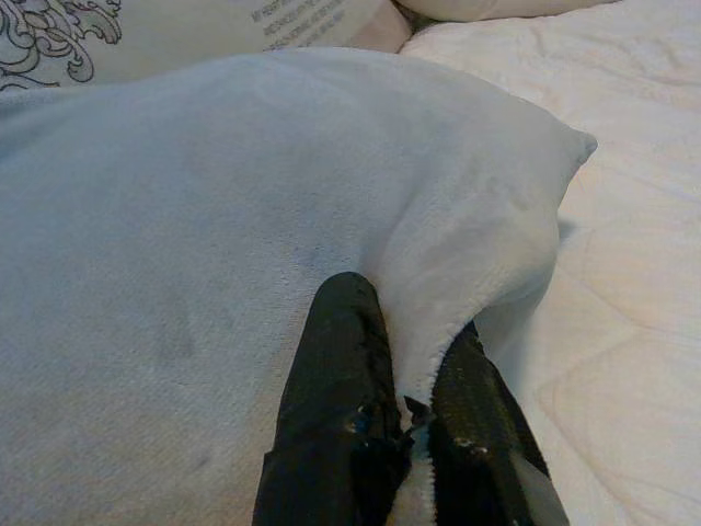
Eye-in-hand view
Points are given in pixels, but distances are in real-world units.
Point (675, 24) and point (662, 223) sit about 52 centimeters from each other.
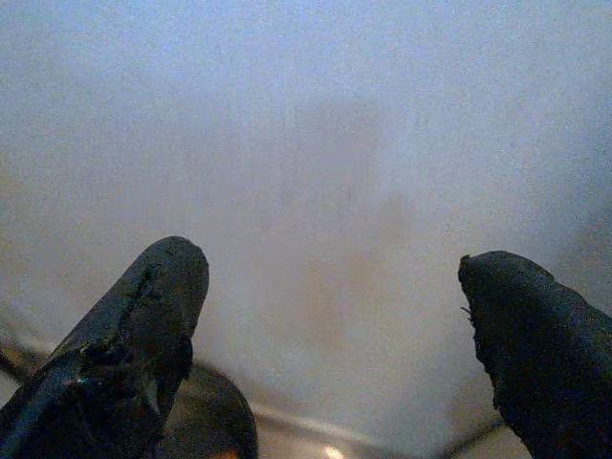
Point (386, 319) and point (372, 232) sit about 11 centimeters from each other.
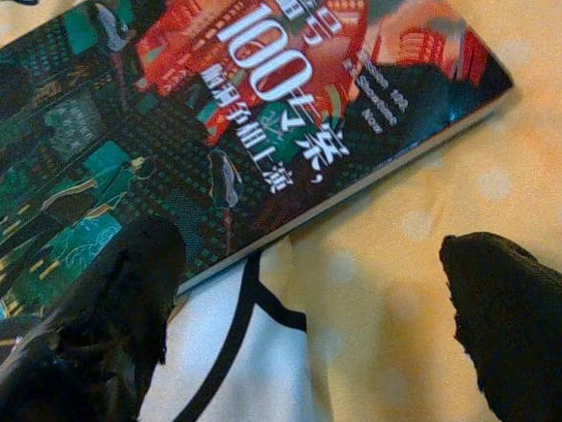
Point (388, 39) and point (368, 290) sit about 9 centimeters from each other.
